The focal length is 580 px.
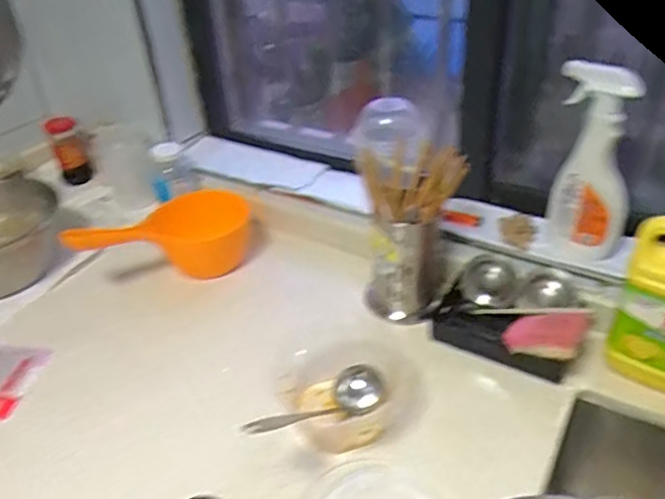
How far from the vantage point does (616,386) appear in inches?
29.76

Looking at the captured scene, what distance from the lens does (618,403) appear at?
72.6cm

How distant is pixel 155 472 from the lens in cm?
67.1

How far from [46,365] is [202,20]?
0.74 meters

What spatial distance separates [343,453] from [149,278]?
0.47 metres

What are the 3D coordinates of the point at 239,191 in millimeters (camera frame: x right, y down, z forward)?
(-167, -105, 1048)

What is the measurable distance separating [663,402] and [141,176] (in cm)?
94.4

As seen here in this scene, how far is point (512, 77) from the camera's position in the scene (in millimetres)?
874

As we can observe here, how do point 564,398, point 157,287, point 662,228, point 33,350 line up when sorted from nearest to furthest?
point 662,228 → point 564,398 → point 33,350 → point 157,287

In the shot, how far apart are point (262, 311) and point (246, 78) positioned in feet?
2.09

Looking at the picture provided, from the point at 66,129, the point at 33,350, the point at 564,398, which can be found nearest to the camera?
the point at 564,398

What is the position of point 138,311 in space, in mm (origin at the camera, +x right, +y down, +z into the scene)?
(-299, 95, 901)

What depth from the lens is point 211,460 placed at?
2.214ft

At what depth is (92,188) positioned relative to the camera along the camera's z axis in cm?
126.0

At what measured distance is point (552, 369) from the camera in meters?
0.76

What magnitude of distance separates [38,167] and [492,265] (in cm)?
105.3

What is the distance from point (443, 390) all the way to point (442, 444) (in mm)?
82

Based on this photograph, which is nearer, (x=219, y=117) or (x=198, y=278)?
(x=198, y=278)

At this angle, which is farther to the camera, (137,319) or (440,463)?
(137,319)

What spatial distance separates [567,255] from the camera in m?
0.83

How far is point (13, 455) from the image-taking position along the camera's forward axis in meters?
0.73

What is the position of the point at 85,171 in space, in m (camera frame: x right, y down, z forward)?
(-0.544, -0.172, 1.277)

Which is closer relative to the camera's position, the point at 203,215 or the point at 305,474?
the point at 305,474
